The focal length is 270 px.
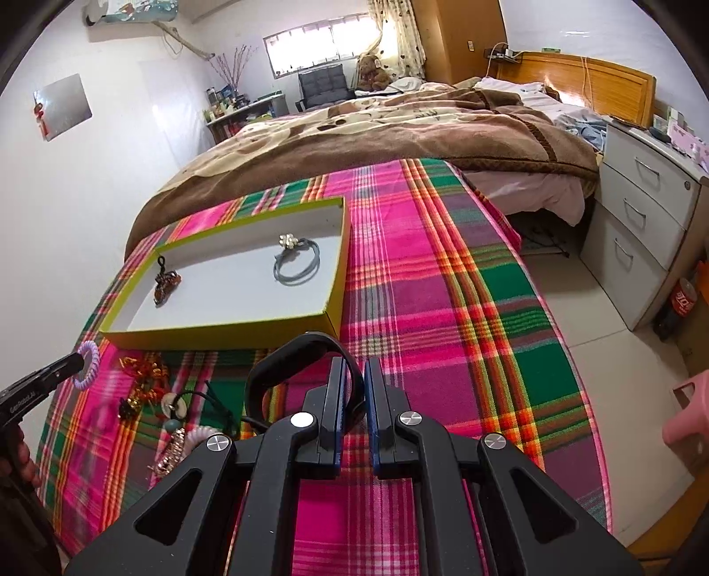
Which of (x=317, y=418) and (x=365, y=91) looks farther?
(x=365, y=91)

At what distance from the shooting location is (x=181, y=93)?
5.126 feet

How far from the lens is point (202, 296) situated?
0.249 meters

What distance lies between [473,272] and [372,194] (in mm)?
176

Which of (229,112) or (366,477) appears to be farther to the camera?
(229,112)

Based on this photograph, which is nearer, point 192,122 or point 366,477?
point 366,477

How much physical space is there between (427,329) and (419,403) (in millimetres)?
50

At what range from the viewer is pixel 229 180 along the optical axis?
711 mm

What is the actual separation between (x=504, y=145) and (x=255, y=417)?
2.755 feet

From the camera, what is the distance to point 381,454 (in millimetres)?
65

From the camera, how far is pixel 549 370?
0.421 feet

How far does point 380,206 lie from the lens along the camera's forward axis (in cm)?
29.4

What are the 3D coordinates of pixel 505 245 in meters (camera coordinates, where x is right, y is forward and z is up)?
(0.133, 0.207, 0.045)

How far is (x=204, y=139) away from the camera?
6.632ft

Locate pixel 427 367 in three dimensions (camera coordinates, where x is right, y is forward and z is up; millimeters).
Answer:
(44, 154, -42)

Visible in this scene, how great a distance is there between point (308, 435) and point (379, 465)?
0.022m

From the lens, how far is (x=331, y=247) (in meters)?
0.253
